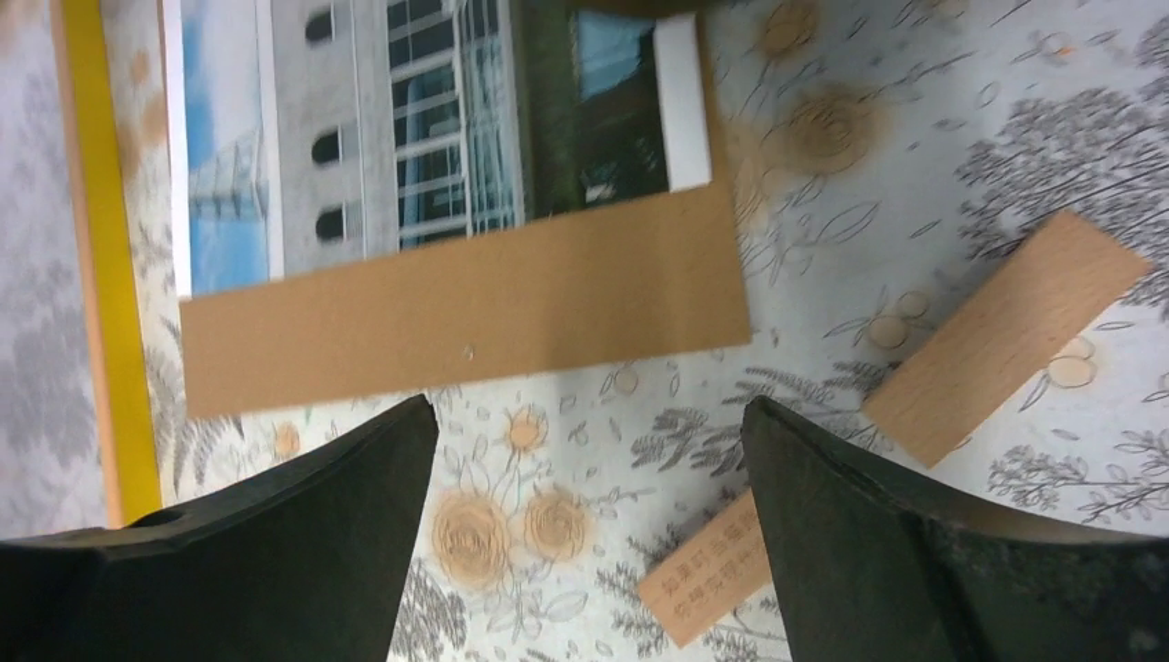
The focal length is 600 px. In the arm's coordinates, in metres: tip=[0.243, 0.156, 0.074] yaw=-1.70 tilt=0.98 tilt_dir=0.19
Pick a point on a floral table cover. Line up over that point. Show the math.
Floral table cover: at (935, 117)
Spot straight below the gripper: (674, 394)
Gap right in the picture ~ 0.084 m
Gap up in the picture ~ 0.085 m
Picture right, in the arm's axes = (cos(yaw), sin(yaw)) = (cos(-1.70), sin(-1.70)) = (-0.129, -0.992)
Picture up, in the arm's axes = (-sin(yaw), cos(yaw)) = (0.992, -0.129)
Move = gap right * picture right + gap up * picture up = 0.084 * (-0.129, -0.992) + 0.085 * (0.992, -0.129) = (0.073, -0.094) m
Target = tip + move = (0.243, 0.156) + (0.073, -0.094) = (0.316, 0.062) m
Length of the move = sqrt(0.073**2 + (-0.094)**2) = 0.119 m
Lined up to begin with (within 0.02 m)? 0.119 >= 0.02, so no
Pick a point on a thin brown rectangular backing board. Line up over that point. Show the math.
Thin brown rectangular backing board: at (1069, 272)
Spot straight below the gripper: (674, 394)
Gap right in the picture ~ 0.112 m
Gap up in the picture ~ 0.035 m
Picture right, in the arm's axes = (cos(yaw), sin(yaw)) = (cos(-1.70), sin(-1.70)) = (-0.129, -0.992)
Picture up, in the arm's axes = (-sin(yaw), cos(yaw)) = (0.992, -0.129)
Move = gap right * picture right + gap up * picture up = 0.112 * (-0.129, -0.992) + 0.035 * (0.992, -0.129) = (0.020, -0.116) m
Target = tip + move = (0.243, 0.156) + (0.020, -0.116) = (0.263, 0.040) m
Length of the move = sqrt(0.020**2 + (-0.116)**2) = 0.118 m
Lined up to begin with (within 0.02 m)? 0.118 >= 0.02, so no
